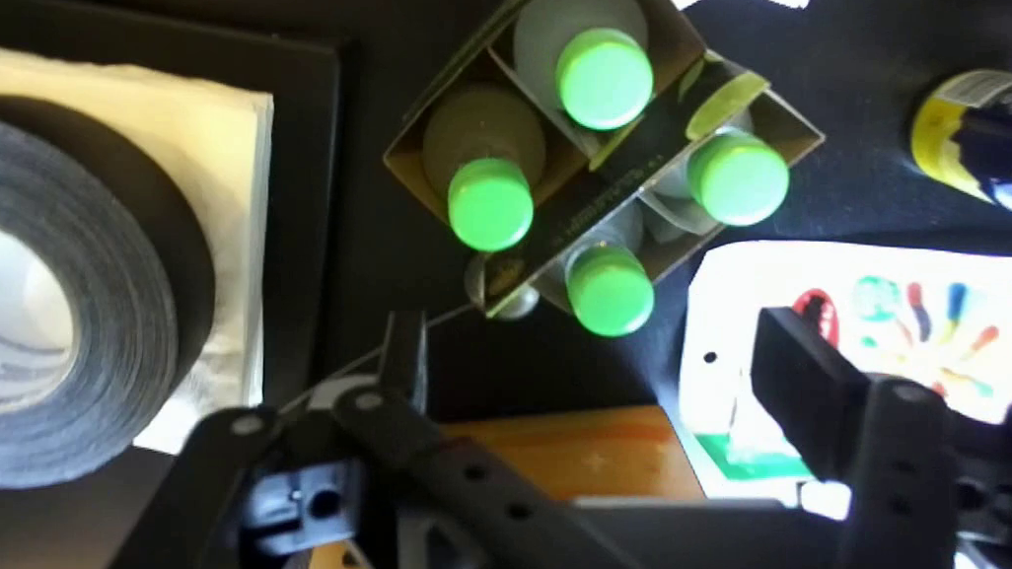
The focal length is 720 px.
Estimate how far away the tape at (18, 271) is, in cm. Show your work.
Physical span ≈ 15.6 cm
Edges: (18, 98), (18, 487)
Span in pixels = 487 - 98 = 389 px
Depth = focal length × physical span / span in pixels = 720 × 15.6 / 389 = 28.9 cm
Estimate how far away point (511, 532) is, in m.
0.083
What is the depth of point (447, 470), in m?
0.094
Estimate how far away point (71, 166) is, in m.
0.253
